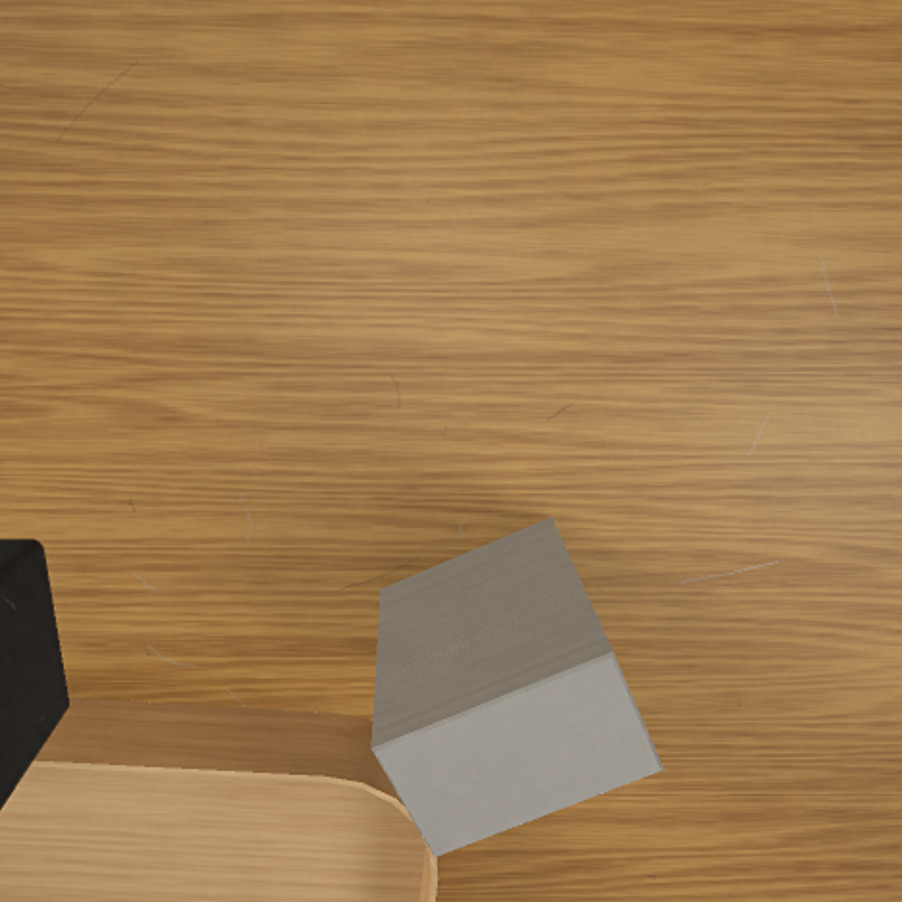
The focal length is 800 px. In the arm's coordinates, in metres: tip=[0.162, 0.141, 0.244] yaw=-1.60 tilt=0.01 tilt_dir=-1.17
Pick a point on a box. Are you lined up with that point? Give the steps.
Box: at (500, 692)
Going straight down, the gripper lands at: (441, 359)
Gap right in the picture ≈ 0.011 m
Gap up in the picture ≈ -0.061 m
Picture right, in the arm's axes = (cos(yaw), sin(yaw)) = (cos(-1.60), sin(-1.60)) = (-0.029, -1.000)
Picture up, in the arm's axes = (-sin(yaw), cos(yaw)) = (1.000, -0.029)
Move = gap right · picture right + gap up · picture up = 0.011 · (-0.029, -1.000) + (-0.061) · (1.000, -0.029) = (-0.061, -0.009) m
Target = tip + move = (0.162, 0.141) + (-0.061, -0.009) = (0.101, 0.132) m
Length of the move = √((-0.061)² + (-0.009)²) = 0.062 m
Lined up (within 0.02 m)? 0.062 ≥ 0.02, so no
